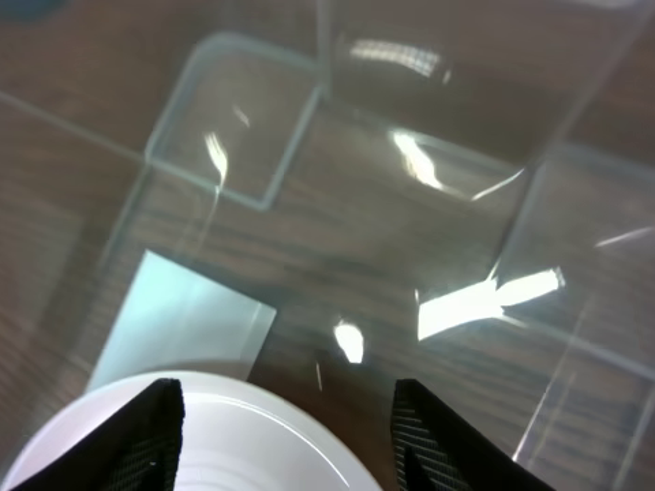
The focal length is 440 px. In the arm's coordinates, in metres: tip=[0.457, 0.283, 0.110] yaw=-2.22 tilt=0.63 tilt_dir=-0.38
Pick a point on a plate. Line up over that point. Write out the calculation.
Plate: pixel (258, 445)
Where the gripper would land: (325, 363)
Offset right in the picture ≈ -0.026 m
Offset up in the picture ≈ -0.032 m
Picture right, in the arm's axes = (cos(yaw), sin(yaw)) = (cos(-2.22), sin(-2.22)) = (-0.605, -0.797)
Picture up, in the arm's axes = (-sin(yaw), cos(yaw)) = (0.797, -0.605)
Move = offset right × picture right + offset up × picture up = -0.026 × (-0.605, -0.797) + (-0.032) × (0.797, -0.605) = (-0.010, 0.040) m
Target = tip + move = (0.457, 0.283) + (-0.010, 0.040) = (0.447, 0.323) m
Distance to move = √((-0.010)² + 0.040²) = 0.041 m
Lined up before the move (within 0.02 m)? 0.041 ≥ 0.02, so no
